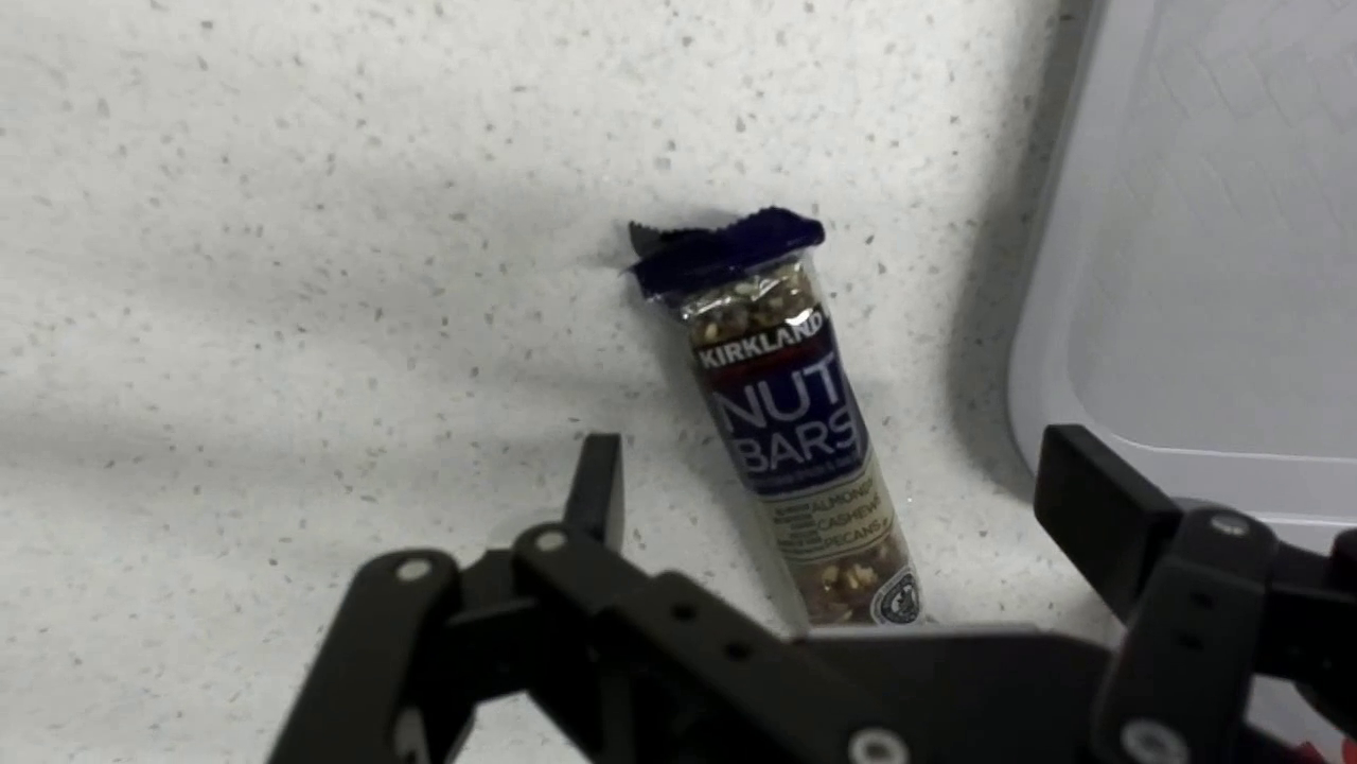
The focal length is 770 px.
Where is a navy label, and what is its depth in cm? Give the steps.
Position in the image: (779, 394)
Edges: (719, 428), (848, 386)
Apparent size = sqrt((848 - 719)^2 + (428 - 386)^2) = 136 px
True size ≈ 3.3 cm
Distance from the camera = focal length * true size / apparent size = 770 * 3.3 / 136 = 18.7 cm
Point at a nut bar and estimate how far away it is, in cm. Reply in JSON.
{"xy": [727, 277], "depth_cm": 17.6}
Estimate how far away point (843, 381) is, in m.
0.188
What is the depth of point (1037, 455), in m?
0.192
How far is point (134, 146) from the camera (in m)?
0.178
